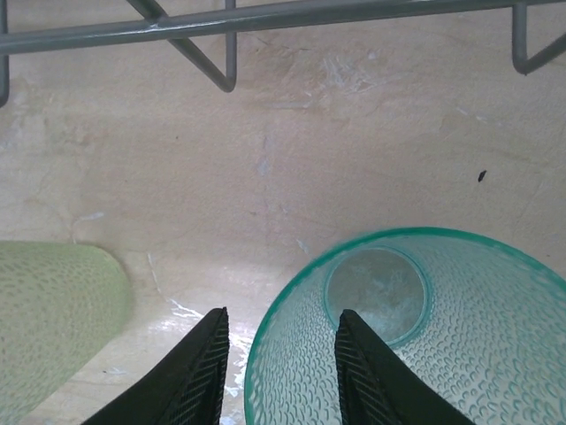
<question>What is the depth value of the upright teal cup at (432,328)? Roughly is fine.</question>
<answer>15 cm.</answer>
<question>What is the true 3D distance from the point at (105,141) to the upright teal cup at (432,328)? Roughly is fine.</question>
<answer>19 cm.</answer>
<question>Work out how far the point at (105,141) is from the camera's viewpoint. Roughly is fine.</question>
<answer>19 cm.</answer>
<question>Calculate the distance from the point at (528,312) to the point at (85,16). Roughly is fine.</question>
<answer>25 cm.</answer>
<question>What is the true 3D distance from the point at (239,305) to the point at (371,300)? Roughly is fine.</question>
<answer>7 cm.</answer>
